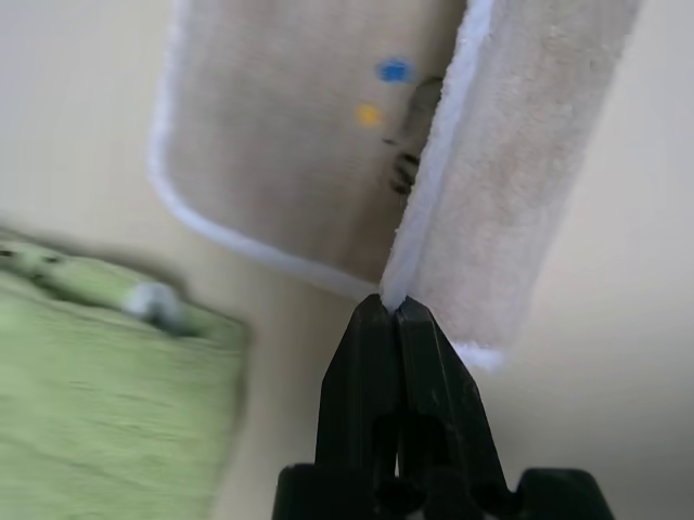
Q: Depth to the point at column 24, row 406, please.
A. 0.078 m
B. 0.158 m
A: B.
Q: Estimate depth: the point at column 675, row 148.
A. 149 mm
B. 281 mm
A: A.
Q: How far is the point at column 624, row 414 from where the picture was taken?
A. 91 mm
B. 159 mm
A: B.
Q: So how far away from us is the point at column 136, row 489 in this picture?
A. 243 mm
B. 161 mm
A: B.
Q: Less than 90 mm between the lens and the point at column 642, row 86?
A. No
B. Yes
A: A.
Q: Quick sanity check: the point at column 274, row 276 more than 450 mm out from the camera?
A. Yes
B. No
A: B.
